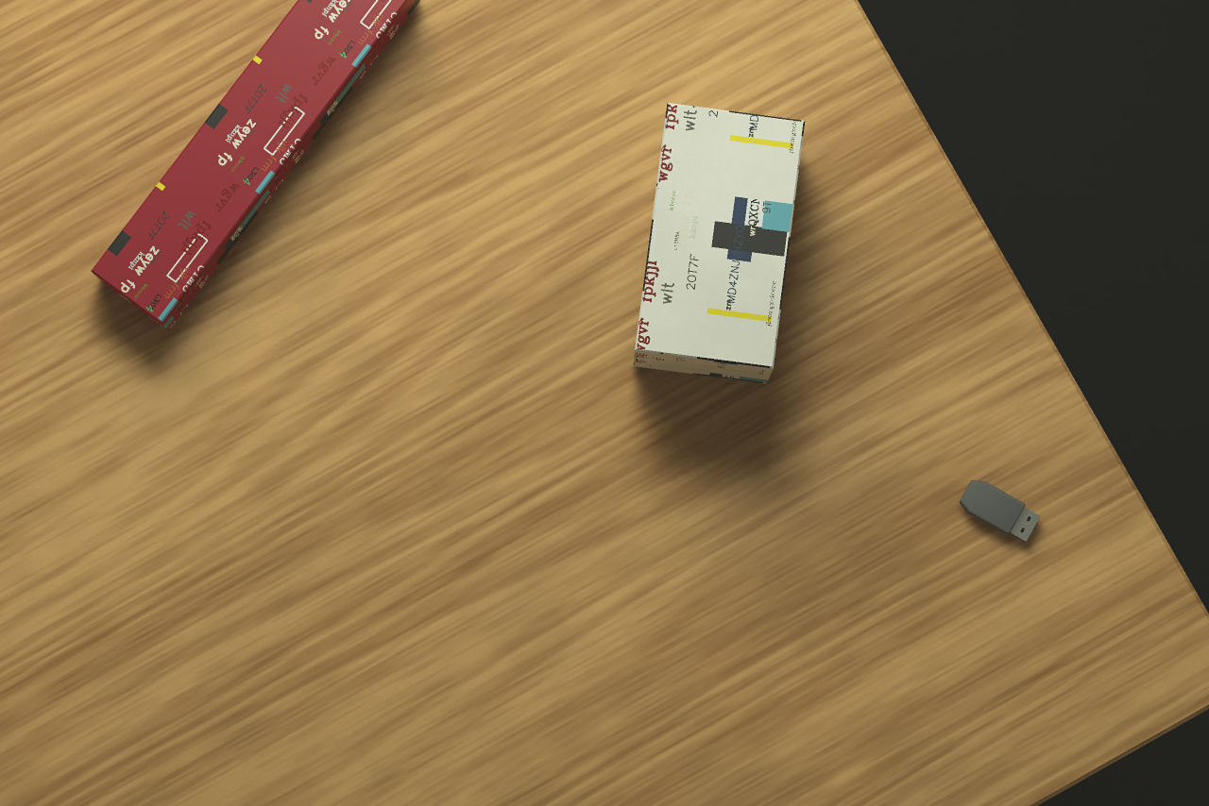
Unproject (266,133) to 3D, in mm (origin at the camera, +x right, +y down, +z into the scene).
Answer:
(-159, -127, 1915)

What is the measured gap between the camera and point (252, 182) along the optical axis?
6.278ft

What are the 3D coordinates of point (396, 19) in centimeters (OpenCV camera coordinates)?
(-9.9, -18.2, 192.9)

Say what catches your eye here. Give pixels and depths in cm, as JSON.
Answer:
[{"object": "box", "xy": [719, 243], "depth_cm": 187.0}]

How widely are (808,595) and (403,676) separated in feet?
0.644

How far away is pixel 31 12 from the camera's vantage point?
77.00 inches

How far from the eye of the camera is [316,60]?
191.9 cm

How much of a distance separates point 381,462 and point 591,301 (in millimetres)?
127

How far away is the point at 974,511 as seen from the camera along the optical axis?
192.6cm

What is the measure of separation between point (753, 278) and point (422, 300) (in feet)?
0.567

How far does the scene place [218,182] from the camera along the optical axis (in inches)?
75.33

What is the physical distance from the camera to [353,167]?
195.0 cm

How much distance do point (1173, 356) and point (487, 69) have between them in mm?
1022

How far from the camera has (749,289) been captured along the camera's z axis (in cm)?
186.8

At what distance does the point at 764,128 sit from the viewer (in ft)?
6.150
